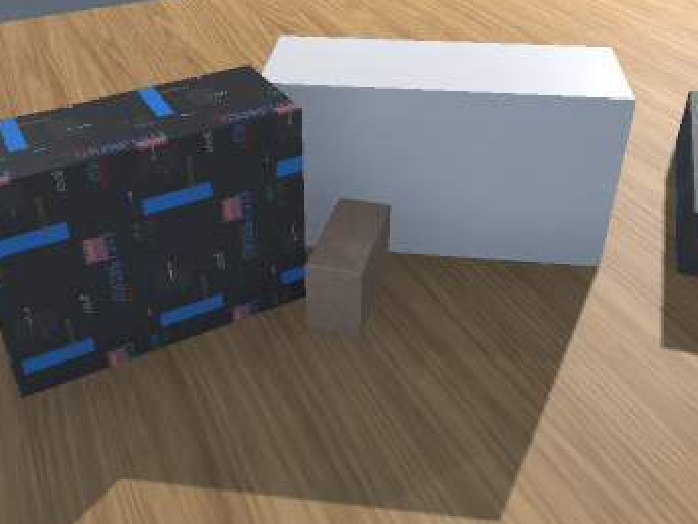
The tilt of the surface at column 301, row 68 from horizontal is 0 deg.
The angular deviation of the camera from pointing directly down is 53 deg.
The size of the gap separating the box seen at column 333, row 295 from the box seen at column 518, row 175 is 0.2 inches.
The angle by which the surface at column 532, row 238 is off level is 90 deg.
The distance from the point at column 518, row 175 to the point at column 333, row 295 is 4.0 inches.
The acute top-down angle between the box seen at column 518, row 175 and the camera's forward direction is 84 deg.
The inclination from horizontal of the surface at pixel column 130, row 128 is 0 deg.
